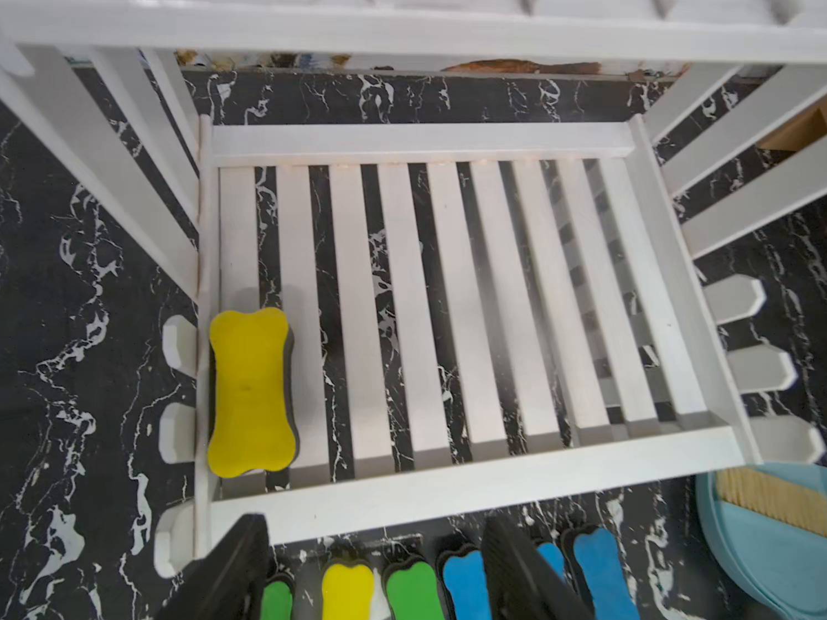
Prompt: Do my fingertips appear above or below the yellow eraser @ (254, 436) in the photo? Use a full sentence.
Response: The fingertips appear below the yellow eraser @ (254, 436) in the photo.

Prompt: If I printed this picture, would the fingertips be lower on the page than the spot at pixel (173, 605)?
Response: No.

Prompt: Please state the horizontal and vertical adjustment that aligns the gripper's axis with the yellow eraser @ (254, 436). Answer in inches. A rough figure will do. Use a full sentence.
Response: To line the gripper up with the yellow eraser @ (254, 436) in its own frame, it should move 2 inches to the left and 1 inch down.

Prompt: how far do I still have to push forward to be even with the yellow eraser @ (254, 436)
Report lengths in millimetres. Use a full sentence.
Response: The fingertips would come level with the yellow eraser @ (254, 436) after a forward move of 63 millimetres.

